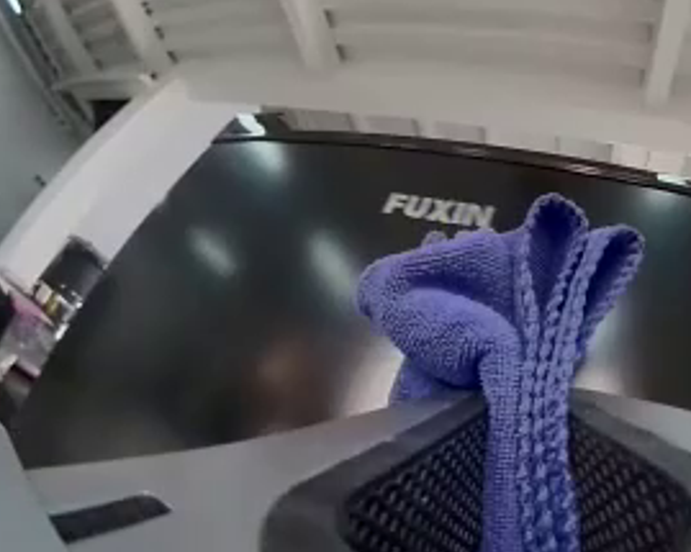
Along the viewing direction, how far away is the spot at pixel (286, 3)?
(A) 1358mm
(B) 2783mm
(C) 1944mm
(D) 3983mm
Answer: (C) 1944mm
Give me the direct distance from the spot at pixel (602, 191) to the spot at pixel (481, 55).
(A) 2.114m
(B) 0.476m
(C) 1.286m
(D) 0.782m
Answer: (A) 2.114m
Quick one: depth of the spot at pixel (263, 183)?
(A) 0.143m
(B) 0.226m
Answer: (B) 0.226m
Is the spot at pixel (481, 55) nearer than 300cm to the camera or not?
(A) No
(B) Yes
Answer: (B) Yes
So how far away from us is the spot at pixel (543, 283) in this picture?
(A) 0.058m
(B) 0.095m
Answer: (B) 0.095m
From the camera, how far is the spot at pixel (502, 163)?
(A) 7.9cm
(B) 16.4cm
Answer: (B) 16.4cm
